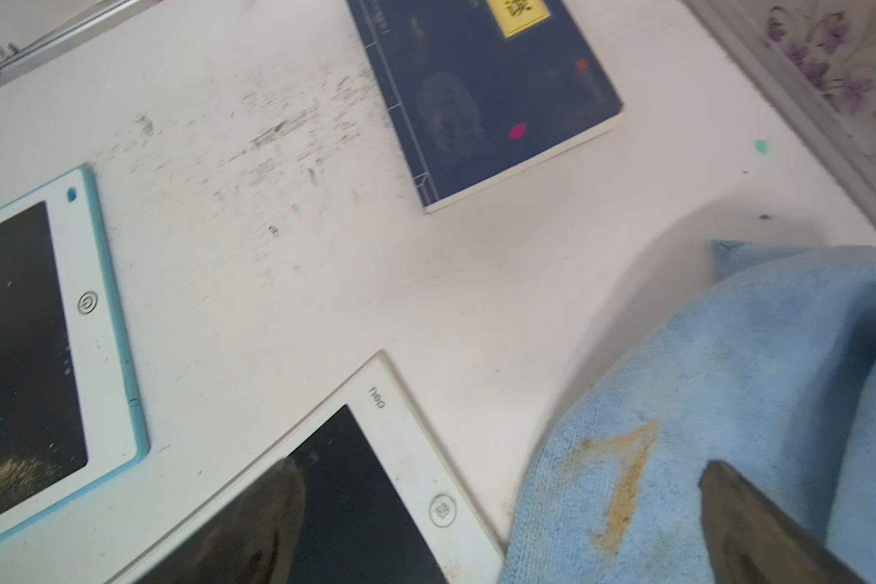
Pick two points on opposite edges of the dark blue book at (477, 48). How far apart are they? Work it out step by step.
Physical size ≈ 12.9 cm
Edges: (383, 97), (563, 4)
Size in pixels = √((563 - 383)² + (97 - 4)²) = 203 px
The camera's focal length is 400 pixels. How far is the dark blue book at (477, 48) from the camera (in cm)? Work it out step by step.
Depth = focal length · physical size / size in pixels = 400 · 12.9 / 203 = 25.4 cm
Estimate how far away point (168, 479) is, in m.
0.216
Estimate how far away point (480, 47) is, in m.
0.258
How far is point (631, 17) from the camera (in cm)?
26.6
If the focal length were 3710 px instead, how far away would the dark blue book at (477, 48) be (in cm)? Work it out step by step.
Depth = focal length · physical size / size in pixels = 3710 · 12.9 / 203 = 235.8 cm
